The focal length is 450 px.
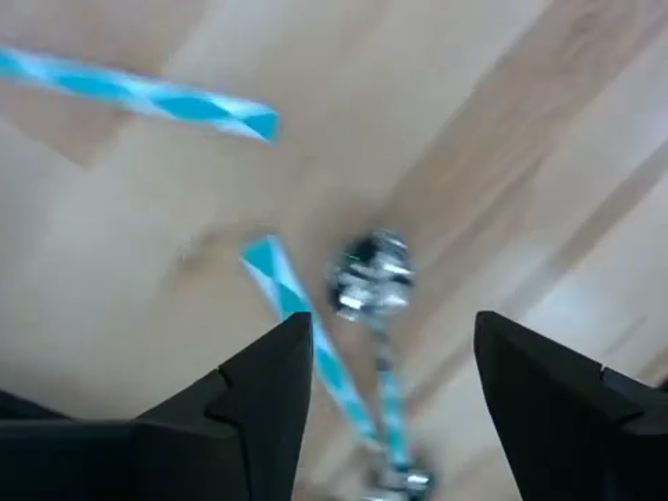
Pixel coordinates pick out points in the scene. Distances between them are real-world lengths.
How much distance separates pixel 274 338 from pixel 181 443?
47 mm

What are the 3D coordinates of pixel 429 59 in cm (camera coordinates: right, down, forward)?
(3.5, -7.0, 16.3)

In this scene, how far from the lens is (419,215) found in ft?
0.616

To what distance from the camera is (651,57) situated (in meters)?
0.179

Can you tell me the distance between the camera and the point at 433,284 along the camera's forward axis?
0.203 m

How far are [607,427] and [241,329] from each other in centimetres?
15.5

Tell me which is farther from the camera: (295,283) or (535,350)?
(295,283)

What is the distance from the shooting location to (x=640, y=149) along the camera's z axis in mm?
196

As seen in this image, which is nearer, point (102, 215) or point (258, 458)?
point (258, 458)

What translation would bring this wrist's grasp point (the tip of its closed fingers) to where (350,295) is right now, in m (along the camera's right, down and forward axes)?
(-0.008, -0.002, 0.078)

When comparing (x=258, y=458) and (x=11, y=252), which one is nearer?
(x=258, y=458)

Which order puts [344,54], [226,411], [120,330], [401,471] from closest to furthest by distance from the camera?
1. [226,411]
2. [344,54]
3. [120,330]
4. [401,471]

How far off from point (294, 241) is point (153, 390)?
91mm

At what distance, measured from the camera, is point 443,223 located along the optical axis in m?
0.191

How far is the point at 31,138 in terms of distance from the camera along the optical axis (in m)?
0.149

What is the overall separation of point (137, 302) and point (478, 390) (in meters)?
0.174

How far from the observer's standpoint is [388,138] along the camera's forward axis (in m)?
0.172

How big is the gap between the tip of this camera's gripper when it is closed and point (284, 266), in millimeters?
79

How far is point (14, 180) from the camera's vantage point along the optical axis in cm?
15.3

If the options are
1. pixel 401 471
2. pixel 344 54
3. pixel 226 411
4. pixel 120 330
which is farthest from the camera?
pixel 401 471

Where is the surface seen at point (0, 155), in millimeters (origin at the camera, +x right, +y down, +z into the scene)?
(-108, -31, 149)

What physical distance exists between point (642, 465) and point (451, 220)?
146 millimetres

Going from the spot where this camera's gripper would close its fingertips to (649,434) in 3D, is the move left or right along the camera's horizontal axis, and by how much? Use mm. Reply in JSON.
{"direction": "right", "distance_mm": 23}

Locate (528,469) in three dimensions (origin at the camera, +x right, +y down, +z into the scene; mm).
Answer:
(35, 40, 79)

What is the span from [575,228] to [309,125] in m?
0.134

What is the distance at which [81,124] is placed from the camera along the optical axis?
0.492ft

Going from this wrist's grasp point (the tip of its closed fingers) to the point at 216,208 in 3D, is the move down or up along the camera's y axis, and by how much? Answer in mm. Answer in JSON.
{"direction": "up", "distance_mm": 36}
